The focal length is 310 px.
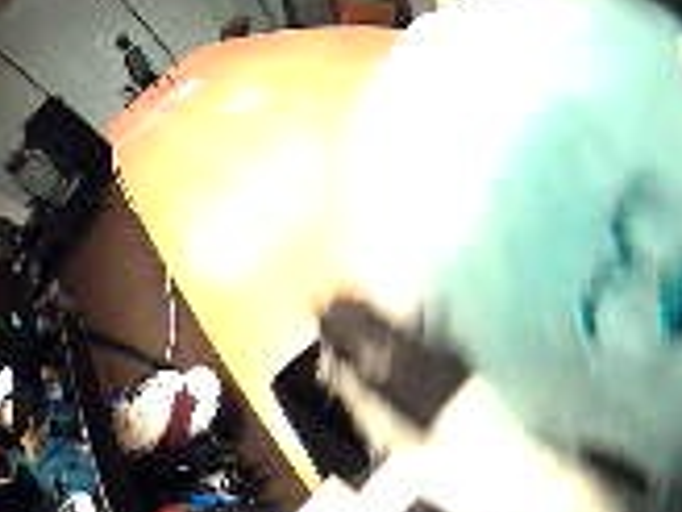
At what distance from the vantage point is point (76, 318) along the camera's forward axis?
0.845m

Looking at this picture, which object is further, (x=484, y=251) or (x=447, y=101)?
(x=447, y=101)

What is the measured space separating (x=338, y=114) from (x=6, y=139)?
5708 mm

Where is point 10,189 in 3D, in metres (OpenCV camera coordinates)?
(-5.293, -1.568, 3.455)

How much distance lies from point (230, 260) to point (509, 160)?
0.750 m

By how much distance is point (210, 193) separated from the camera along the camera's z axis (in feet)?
3.378

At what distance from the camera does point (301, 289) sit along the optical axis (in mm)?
693

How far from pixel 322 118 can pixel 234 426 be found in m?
1.356

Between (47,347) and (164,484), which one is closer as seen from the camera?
(47,347)

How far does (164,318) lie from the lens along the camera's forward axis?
1864mm

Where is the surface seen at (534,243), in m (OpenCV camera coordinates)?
(0.391, -0.041, 0.615)

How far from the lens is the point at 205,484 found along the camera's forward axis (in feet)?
2.878

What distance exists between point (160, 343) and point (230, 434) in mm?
890

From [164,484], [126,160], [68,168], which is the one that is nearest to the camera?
[164,484]

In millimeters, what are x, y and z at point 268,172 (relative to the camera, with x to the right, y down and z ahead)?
(-218, -268, 987)

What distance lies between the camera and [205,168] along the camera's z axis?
1143mm

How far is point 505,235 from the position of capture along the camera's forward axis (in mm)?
643

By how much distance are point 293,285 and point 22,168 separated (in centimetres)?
485.0

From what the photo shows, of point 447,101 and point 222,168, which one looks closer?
point 447,101

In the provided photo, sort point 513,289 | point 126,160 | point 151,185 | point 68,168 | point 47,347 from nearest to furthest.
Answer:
point 513,289
point 47,347
point 151,185
point 126,160
point 68,168

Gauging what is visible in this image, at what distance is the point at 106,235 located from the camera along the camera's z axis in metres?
2.827

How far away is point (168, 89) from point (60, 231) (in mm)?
2829

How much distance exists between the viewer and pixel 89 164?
341.7 cm
